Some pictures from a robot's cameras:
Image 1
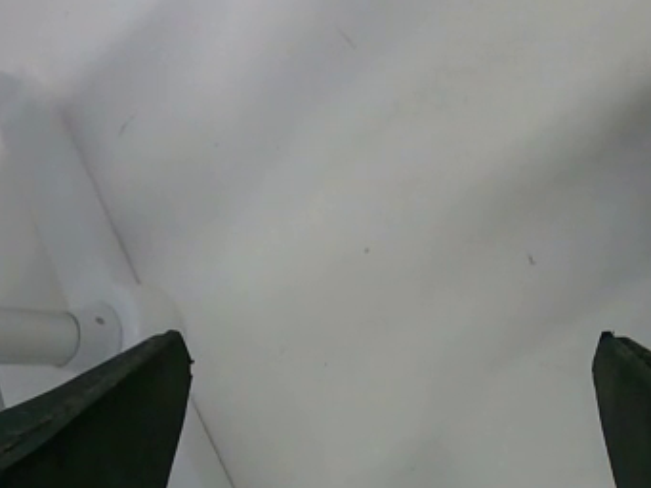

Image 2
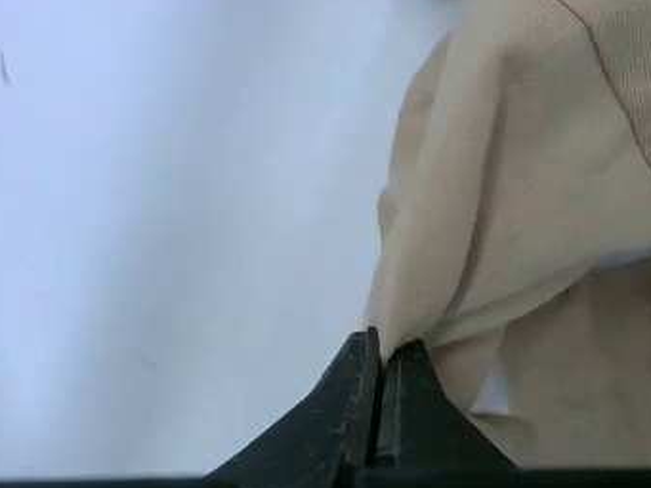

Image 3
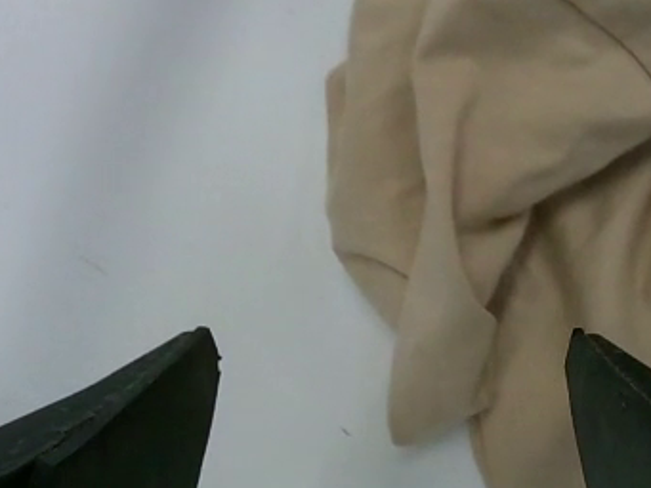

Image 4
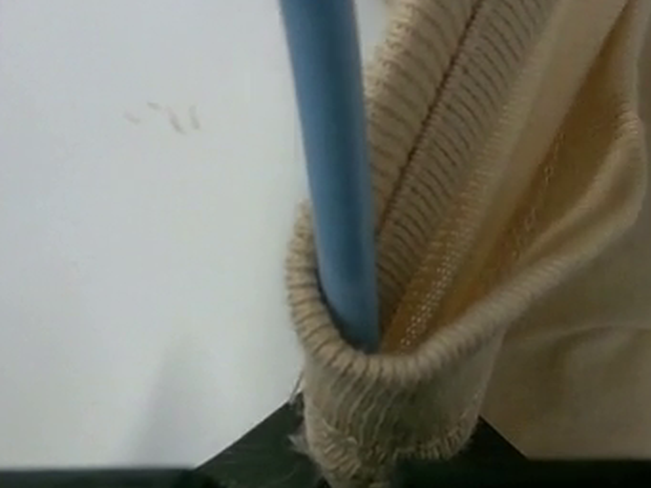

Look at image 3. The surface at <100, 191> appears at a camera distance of 0.337 m.
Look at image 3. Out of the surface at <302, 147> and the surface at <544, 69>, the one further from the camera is the surface at <302, 147>.
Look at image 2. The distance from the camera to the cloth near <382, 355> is 0.128 m.
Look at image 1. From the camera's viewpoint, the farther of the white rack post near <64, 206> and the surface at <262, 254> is the white rack post near <64, 206>.
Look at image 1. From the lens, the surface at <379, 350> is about 0.299 m away.
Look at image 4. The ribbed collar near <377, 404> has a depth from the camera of 0.077 m.
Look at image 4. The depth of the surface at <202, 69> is 0.418 m.
